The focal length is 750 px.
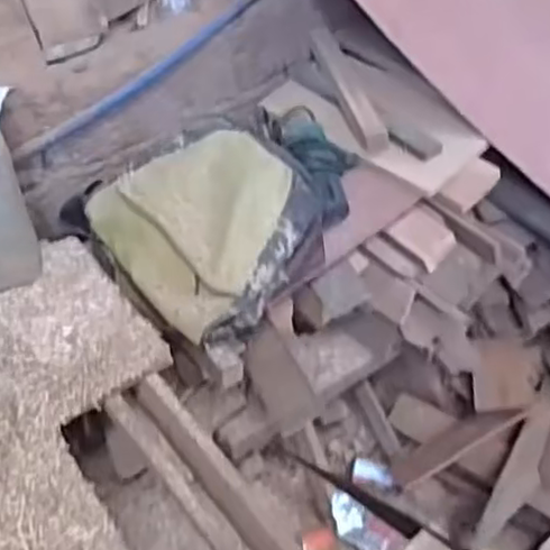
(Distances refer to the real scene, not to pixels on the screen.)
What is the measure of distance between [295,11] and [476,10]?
0.387 m

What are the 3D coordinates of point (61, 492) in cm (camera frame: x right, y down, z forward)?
(-27.3, 27.3, 93.2)

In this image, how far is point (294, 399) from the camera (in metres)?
1.243

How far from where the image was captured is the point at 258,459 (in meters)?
1.578

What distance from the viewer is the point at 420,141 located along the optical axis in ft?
4.758

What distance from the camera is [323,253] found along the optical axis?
1320 mm

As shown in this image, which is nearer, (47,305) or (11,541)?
(11,541)

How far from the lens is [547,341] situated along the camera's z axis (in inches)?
71.29

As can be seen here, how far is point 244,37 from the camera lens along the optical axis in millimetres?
1526

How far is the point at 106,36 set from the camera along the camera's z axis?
1.357 m

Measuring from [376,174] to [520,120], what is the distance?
52.0 centimetres

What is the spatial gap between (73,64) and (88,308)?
1.586 feet

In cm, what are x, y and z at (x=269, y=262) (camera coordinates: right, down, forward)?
(-1.4, -2.2, 119.3)

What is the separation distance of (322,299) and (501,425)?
0.491 meters

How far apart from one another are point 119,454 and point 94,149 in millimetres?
570

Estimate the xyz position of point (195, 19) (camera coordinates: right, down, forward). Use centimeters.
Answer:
(-16.2, -51.3, 146.0)

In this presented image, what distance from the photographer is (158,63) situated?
143.7 cm

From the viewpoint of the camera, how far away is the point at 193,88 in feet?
4.842

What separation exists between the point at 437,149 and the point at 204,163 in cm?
47.0
